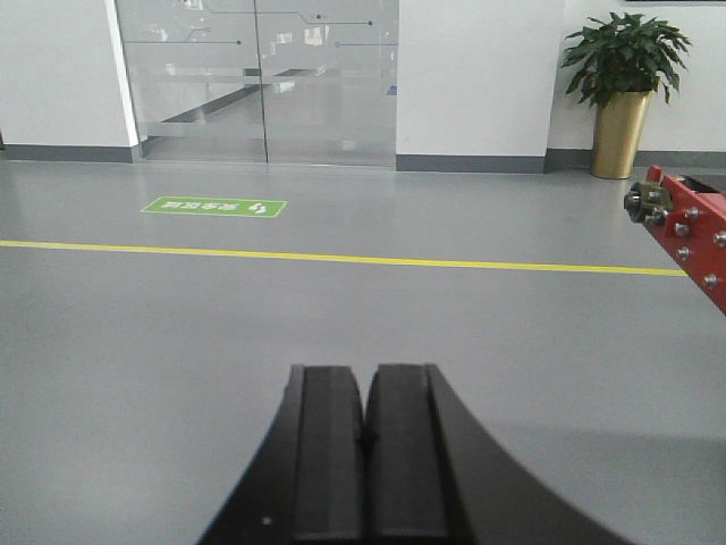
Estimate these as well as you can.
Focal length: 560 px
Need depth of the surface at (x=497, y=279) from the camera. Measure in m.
2.29 m

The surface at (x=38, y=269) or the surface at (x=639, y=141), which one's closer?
the surface at (x=38, y=269)

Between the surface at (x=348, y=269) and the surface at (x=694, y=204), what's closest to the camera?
the surface at (x=694, y=204)

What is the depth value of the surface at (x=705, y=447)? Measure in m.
1.41 m

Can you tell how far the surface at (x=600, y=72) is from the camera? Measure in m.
3.41 m

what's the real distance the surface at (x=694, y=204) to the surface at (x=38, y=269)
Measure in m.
2.45 m

